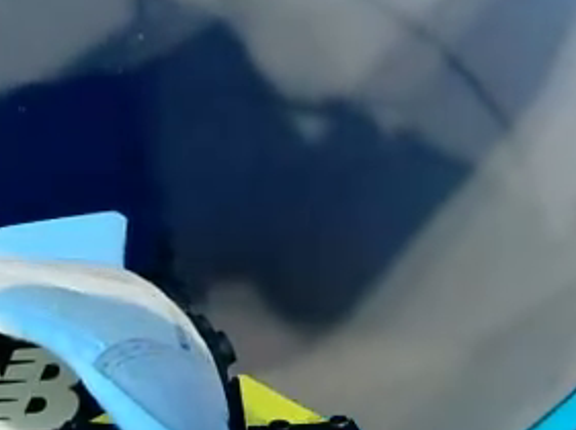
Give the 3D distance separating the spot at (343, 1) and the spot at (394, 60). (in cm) around 4.4 cm
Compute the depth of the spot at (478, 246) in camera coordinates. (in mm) around 275 mm
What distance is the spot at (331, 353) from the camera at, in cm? around 23.8 cm
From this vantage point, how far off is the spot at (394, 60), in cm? around 23.3 cm
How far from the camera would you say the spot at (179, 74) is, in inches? around 7.4 in
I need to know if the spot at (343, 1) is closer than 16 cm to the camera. no
